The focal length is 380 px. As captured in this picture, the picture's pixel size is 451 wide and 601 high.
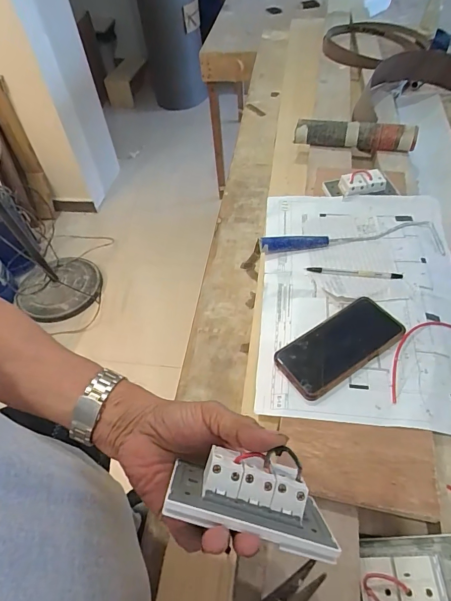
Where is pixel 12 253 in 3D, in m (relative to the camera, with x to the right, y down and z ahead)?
(-0.984, -0.215, 1.755)

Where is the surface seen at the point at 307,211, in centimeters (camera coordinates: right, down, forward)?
(14.9, -16.1, 68.5)

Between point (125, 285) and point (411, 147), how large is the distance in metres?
1.661

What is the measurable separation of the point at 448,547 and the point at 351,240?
0.437m

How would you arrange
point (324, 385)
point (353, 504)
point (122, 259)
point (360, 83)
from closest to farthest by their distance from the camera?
1. point (353, 504)
2. point (324, 385)
3. point (360, 83)
4. point (122, 259)

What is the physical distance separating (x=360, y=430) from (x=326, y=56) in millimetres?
1390

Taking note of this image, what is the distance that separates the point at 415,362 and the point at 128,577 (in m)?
0.393

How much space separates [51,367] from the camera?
34.5 centimetres

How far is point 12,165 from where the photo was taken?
2196 millimetres

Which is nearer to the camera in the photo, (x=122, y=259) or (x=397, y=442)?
(x=397, y=442)

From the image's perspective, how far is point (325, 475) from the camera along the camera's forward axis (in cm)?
40.8

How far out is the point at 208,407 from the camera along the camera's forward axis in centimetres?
31.7

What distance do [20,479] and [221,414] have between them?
0.144 meters

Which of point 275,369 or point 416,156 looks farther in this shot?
point 416,156

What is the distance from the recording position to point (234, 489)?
0.877 feet

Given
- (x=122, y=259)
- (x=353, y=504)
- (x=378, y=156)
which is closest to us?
(x=353, y=504)

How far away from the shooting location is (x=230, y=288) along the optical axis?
689mm

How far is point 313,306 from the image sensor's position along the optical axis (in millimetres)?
549

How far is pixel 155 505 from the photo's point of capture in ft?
0.991

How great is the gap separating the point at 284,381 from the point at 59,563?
30.9 cm

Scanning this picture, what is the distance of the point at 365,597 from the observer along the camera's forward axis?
0.363 metres

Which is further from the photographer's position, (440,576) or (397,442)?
(397,442)

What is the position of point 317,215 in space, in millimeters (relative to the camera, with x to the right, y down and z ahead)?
(164, -153, 682)
